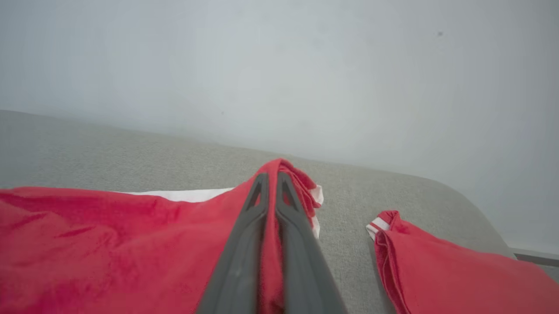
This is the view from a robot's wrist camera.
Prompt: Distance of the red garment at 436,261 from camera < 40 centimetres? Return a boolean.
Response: true

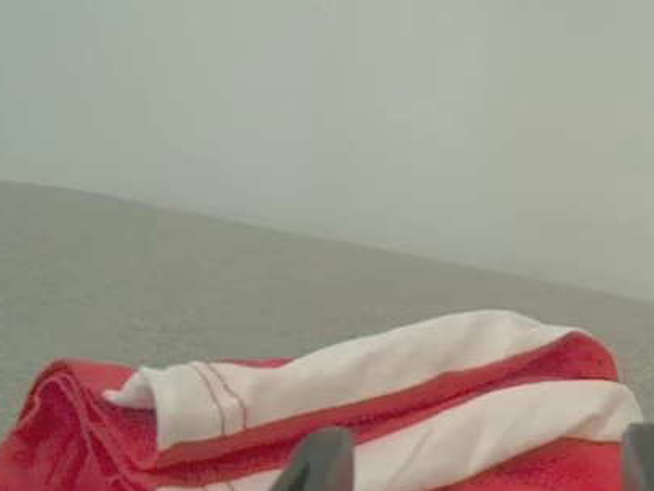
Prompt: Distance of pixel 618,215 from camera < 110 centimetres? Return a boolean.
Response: true

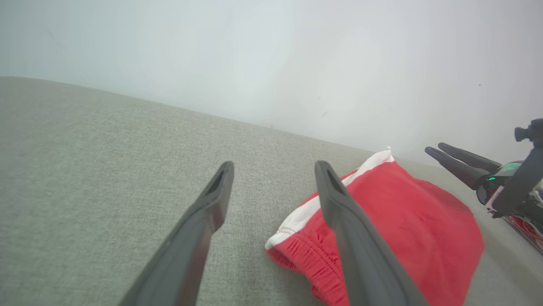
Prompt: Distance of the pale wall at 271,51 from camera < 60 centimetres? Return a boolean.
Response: true

